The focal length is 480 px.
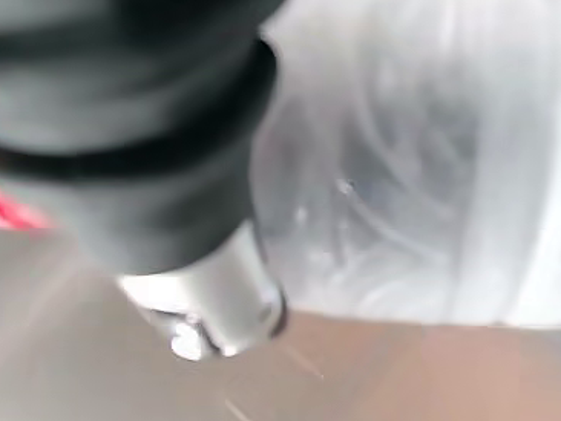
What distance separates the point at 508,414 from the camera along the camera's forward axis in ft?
0.807

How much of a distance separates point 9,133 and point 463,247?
0.263 ft

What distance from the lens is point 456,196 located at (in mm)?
92

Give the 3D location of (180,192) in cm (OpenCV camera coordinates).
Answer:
(-1.5, -0.3, 7.4)

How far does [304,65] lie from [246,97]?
2.7cm

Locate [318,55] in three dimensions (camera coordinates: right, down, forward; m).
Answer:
(0.007, -0.029, 0.094)

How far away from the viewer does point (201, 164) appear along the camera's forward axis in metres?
0.072

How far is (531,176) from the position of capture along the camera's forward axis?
8.6cm

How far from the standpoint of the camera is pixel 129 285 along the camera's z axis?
9.3 centimetres

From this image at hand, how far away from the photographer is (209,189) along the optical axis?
3.03 inches

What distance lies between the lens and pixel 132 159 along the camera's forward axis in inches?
2.74

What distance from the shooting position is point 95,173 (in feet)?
0.229

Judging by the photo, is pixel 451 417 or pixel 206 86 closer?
pixel 206 86

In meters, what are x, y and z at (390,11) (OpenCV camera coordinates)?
(0.021, -0.038, 0.093)

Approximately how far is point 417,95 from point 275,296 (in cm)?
5.1

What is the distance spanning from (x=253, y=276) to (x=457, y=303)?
0.142 ft

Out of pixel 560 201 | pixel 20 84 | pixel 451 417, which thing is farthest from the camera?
pixel 451 417

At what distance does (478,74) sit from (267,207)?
0.048 meters

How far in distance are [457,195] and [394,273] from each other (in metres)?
0.021

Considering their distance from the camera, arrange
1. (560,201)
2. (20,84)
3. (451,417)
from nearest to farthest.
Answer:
(20,84) → (560,201) → (451,417)

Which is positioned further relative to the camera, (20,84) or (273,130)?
(273,130)

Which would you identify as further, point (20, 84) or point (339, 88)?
point (339, 88)

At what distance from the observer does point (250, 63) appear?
72 mm
